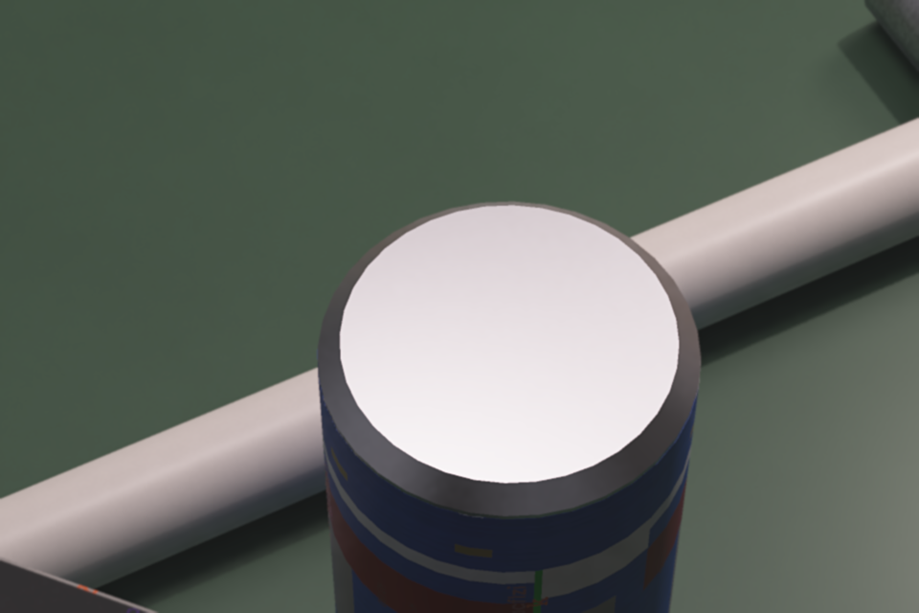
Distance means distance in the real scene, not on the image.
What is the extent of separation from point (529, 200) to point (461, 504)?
0.20 meters

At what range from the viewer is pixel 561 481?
0.44 metres

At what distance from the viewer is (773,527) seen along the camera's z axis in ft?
1.90

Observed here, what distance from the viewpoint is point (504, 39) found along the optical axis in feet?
2.17

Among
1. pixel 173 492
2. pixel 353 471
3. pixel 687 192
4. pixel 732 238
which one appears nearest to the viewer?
pixel 353 471

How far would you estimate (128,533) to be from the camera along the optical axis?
554 mm

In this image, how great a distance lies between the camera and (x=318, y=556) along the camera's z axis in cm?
57.4

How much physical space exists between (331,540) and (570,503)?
72 mm

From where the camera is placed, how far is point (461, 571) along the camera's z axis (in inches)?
18.05

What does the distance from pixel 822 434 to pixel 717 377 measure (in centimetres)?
2.7

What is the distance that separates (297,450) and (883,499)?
0.13 meters

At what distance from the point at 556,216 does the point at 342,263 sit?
15.3cm

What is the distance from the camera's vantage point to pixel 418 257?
0.47m

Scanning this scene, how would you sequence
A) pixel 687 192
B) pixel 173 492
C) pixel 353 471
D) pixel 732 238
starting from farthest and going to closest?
pixel 687 192 → pixel 732 238 → pixel 173 492 → pixel 353 471

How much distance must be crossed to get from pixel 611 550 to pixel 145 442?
0.455 feet

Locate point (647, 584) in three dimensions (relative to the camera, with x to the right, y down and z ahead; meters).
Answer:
(0.034, 0.050, 0.484)

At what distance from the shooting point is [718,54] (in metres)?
0.66

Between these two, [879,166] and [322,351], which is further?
[879,166]

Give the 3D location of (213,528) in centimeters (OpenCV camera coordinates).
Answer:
(-5.2, 4.7, 56.3)

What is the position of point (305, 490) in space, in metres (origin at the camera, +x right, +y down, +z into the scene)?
(-0.033, 0.039, 0.569)

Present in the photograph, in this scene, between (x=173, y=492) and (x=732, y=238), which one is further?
(x=732, y=238)

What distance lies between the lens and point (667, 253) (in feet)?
1.94
